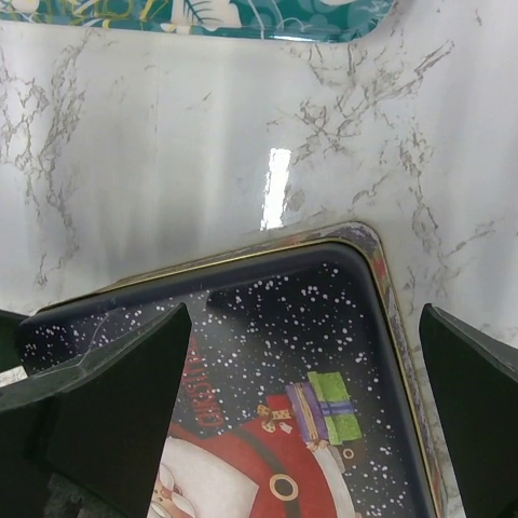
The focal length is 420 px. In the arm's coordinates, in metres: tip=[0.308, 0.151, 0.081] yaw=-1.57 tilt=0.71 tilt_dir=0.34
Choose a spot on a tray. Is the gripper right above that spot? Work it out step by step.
Tray: at (308, 21)
Where the gripper would land: (305, 315)
Error right in the image ≈ -0.014 m
Error up in the image ≈ 0.118 m
Image right, in the arm's axes = (cos(yaw), sin(yaw)) = (cos(-1.57), sin(-1.57)) = (0.001, -1.000)
Image up, in the arm's axes = (-sin(yaw), cos(yaw)) = (1.000, 0.001)
Move = error right × image right + error up × image up = -0.014 × (0.001, -1.000) + 0.118 × (1.000, 0.001) = (0.118, 0.014) m
Goal = tip + move = (0.308, 0.151) + (0.118, 0.014) = (0.426, 0.165) m
Length of the move = √(0.118² + 0.014²) = 0.119 m
Lined up (within 0.02 m)? 0.119 ≥ 0.02, so no
